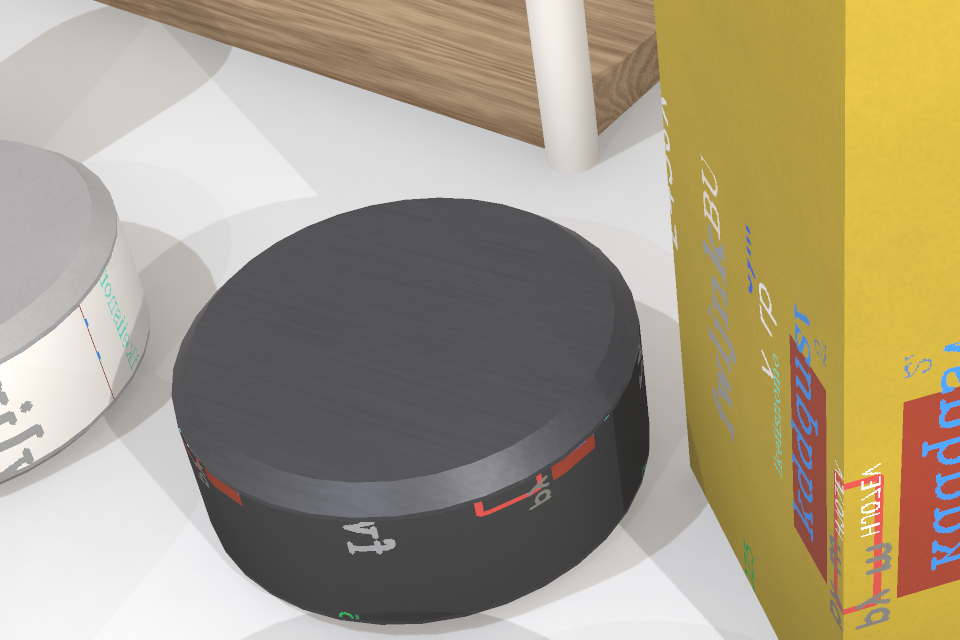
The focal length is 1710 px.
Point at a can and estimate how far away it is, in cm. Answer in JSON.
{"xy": [416, 409], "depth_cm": 28.9}
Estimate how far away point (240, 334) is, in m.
0.310
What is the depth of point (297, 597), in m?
0.298
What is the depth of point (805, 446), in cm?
23.8
